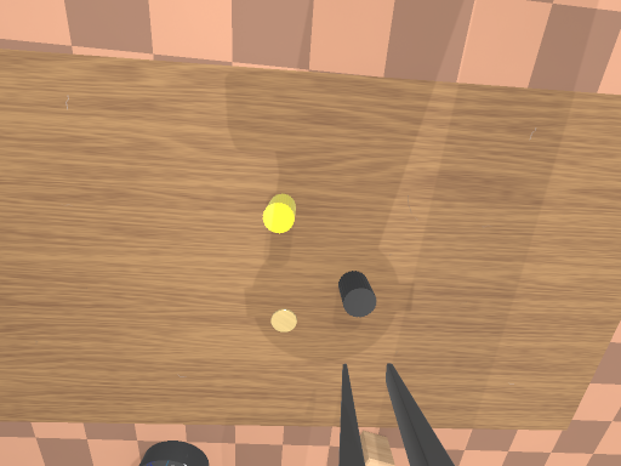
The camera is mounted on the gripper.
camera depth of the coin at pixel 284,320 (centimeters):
18.6
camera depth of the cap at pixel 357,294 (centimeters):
15.7
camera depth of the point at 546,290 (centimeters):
18.7
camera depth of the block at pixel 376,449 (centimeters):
21.3
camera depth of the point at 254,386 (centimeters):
20.6
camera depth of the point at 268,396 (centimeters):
21.0
